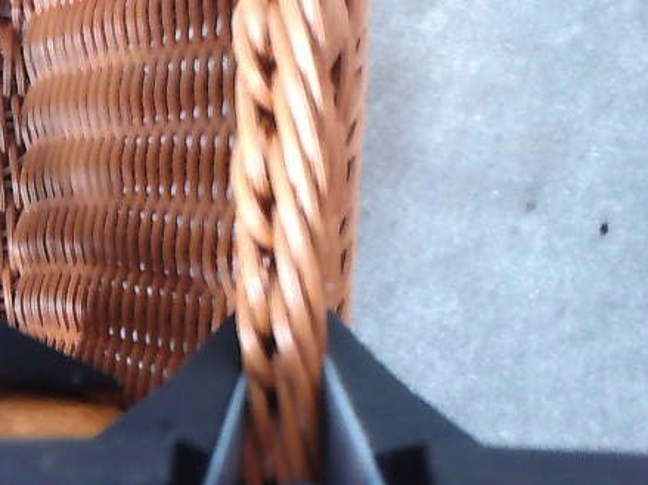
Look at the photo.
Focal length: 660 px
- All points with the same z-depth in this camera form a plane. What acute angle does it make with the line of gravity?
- 63 degrees
